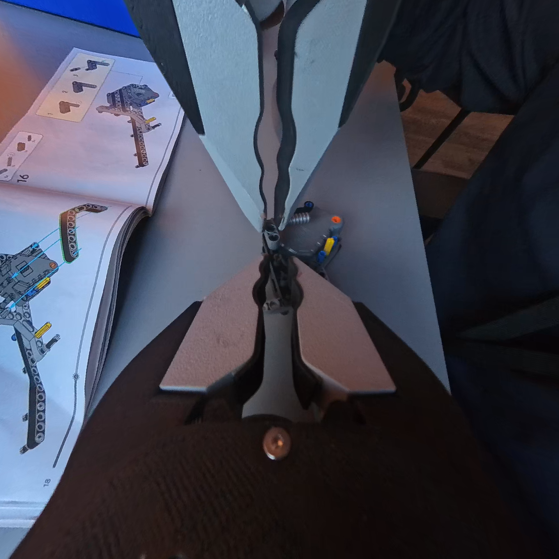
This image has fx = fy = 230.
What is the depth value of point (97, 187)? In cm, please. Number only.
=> 18.7
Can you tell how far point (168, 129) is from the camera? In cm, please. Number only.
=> 22.6
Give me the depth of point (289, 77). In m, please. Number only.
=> 0.090
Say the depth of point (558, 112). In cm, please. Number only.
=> 17.7
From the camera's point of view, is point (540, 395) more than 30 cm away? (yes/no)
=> No.
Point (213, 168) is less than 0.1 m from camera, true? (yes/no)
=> No.
